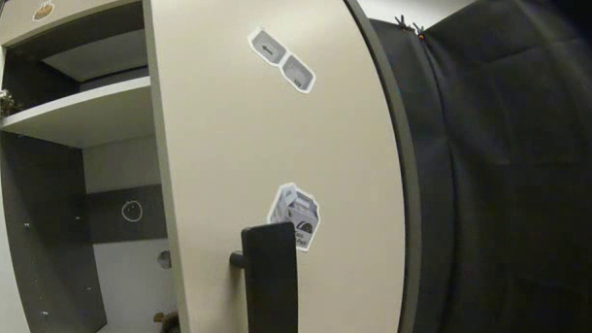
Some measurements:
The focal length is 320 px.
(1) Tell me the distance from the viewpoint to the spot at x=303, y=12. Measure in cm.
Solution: 31.0
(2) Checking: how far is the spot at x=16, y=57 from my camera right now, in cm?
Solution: 31.9
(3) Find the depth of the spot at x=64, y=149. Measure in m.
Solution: 0.481
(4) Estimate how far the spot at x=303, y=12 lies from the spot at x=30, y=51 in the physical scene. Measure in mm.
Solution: 414
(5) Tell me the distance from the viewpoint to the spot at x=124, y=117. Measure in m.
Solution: 0.427
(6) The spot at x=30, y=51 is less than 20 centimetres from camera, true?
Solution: no
